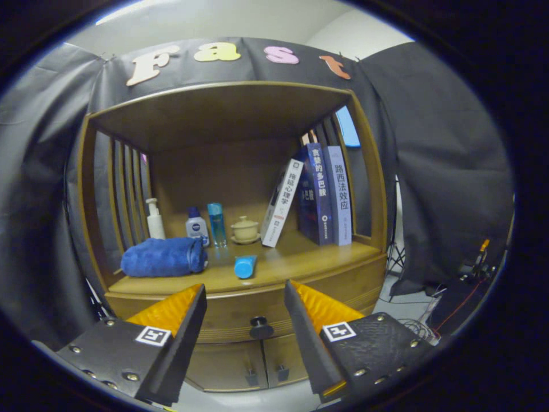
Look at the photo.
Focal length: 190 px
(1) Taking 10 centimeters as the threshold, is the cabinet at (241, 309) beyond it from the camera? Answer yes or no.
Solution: yes
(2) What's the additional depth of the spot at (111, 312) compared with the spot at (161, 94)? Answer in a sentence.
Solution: Behind the spot at (161, 94), at a greater camera distance, sits the spot at (111, 312), by 18.1 centimeters.
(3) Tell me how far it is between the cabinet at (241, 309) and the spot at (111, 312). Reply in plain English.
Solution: Straight-line distance, the cabinet at (241, 309) to the spot at (111, 312): 70.0 centimeters.
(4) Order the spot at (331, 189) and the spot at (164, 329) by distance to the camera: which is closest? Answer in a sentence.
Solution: Between the spot at (331, 189) and the spot at (164, 329), the lens is nearest to the spot at (164, 329).
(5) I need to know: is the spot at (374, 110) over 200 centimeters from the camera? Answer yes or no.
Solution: no
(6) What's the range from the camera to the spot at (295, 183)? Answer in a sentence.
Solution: In camera coordinates, the spot at (295, 183) has a depth of 45.9 centimeters.
